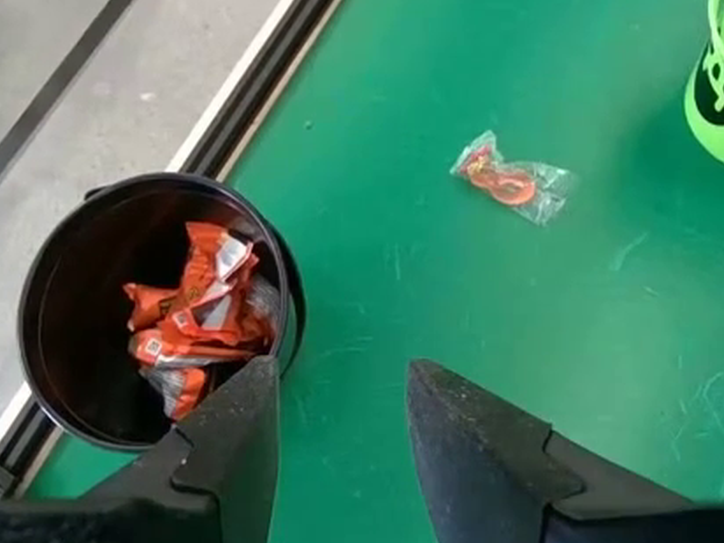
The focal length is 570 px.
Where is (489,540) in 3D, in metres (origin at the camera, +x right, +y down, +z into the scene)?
(0.016, 0.034, 0.074)

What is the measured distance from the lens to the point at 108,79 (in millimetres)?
1492

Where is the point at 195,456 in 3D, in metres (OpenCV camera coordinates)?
(-0.020, 0.022, 0.065)

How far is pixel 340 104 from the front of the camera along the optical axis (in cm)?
43.9

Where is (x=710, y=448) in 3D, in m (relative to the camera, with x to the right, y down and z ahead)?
(0.196, 0.101, 0.343)

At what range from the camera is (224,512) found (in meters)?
0.06

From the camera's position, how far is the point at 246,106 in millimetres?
431

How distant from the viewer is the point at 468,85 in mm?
432

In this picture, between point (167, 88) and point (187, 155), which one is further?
point (167, 88)

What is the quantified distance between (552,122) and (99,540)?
42.8 cm

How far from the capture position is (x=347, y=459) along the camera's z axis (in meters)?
0.36

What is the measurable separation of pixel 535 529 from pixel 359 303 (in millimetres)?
326

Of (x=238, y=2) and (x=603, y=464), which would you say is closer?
(x=603, y=464)

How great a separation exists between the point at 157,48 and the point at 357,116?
1.30m

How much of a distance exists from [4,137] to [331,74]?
1425mm

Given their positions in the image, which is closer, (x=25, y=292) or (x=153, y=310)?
(x=25, y=292)

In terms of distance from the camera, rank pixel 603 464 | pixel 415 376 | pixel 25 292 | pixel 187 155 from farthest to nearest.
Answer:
1. pixel 187 155
2. pixel 25 292
3. pixel 415 376
4. pixel 603 464

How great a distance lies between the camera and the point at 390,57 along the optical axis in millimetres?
448

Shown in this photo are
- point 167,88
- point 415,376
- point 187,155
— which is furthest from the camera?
point 167,88

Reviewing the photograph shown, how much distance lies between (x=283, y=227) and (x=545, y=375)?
0.657 ft

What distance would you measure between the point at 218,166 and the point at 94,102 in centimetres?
127.2

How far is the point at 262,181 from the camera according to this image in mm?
425

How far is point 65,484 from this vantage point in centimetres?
36.6
